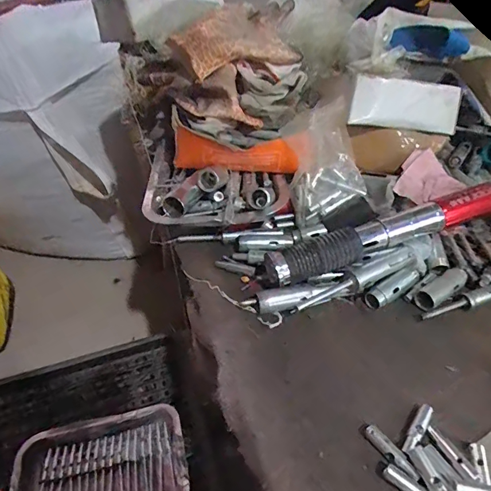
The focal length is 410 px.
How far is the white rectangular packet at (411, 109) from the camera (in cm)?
54.5
